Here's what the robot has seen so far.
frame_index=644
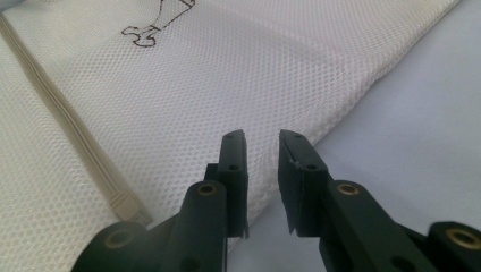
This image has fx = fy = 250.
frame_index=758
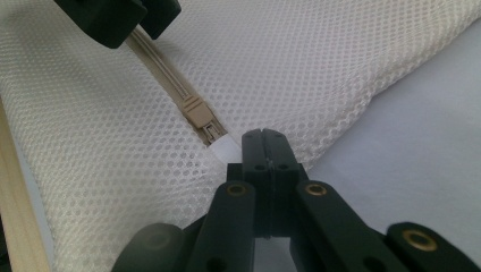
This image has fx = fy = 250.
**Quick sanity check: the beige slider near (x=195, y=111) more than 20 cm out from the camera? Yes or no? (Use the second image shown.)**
no

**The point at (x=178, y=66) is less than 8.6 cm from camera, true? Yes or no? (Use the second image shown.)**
no

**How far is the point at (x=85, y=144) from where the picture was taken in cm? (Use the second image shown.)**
10.3 cm

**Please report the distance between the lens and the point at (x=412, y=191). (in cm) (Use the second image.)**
10.9 cm

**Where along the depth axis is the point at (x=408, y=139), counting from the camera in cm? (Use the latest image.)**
12.2 cm

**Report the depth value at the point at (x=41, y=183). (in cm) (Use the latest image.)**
9.8 cm

